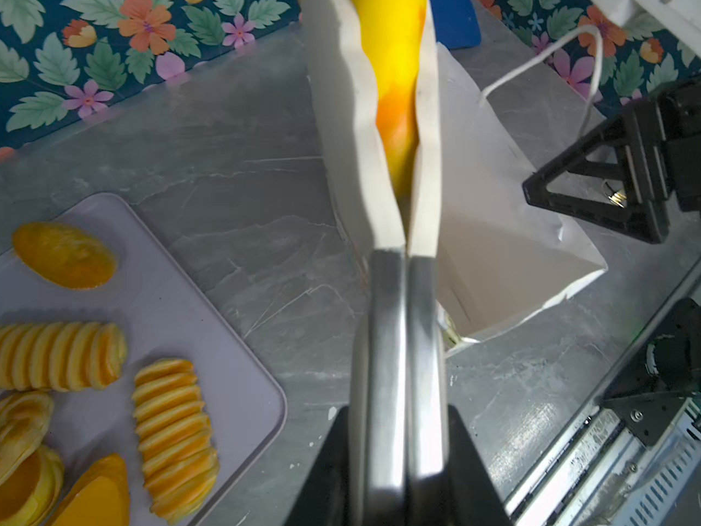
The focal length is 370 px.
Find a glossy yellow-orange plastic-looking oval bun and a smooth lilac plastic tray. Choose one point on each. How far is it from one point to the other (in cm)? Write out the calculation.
Glossy yellow-orange plastic-looking oval bun: pixel (59, 252), depth ≈ 40.9 cm
Smooth lilac plastic tray: pixel (168, 320), depth ≈ 44.2 cm
Gap across the image ≈ 12.9 cm
Depth gap = 44.2 − 40.9 = 3.3 cm
Straight-line distance = √(gap across the image² + depth gap²) = √(12.9² + 3.3²) = 13.3 cm
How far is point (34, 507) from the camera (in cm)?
31.6
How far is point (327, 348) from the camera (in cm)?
45.2
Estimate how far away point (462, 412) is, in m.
0.44
